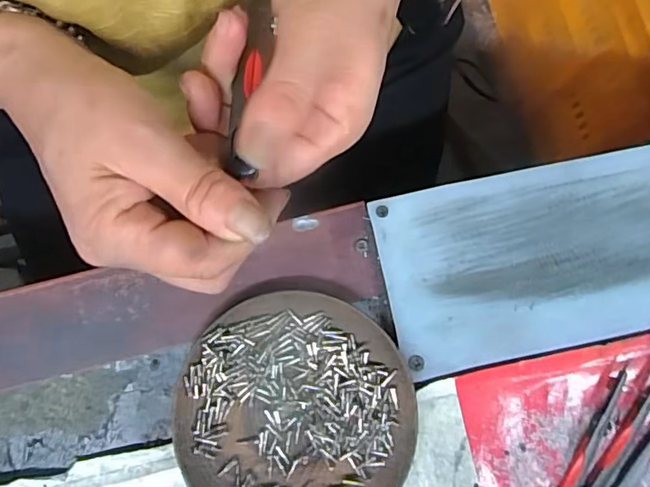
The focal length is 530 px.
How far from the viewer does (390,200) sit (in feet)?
0.92

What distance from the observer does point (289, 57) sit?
0.20m

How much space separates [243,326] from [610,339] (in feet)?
0.62

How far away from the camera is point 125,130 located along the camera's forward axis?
7.47 inches

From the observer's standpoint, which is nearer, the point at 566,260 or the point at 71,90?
the point at 71,90

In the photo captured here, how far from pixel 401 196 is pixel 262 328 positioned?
0.10 m

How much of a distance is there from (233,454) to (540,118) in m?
0.58

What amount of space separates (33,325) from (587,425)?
0.947ft

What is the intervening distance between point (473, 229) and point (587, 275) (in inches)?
2.45

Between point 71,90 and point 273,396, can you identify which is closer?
point 71,90

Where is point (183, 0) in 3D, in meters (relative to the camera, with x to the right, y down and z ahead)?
(-0.060, -0.104, 0.219)

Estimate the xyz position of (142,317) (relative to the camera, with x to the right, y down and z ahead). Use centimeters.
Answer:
(-9.5, 3.8, 27.6)

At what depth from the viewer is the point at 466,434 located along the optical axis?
0.924 feet

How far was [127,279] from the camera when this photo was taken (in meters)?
0.28

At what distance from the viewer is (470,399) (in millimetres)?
283

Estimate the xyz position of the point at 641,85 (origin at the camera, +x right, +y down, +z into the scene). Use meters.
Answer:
(0.298, -0.151, 0.512)

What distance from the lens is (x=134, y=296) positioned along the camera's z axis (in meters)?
0.28

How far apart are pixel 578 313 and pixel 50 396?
27.5cm

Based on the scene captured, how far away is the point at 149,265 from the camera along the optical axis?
0.20 m

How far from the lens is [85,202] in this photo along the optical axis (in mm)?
189

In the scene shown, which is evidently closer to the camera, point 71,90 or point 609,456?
point 71,90
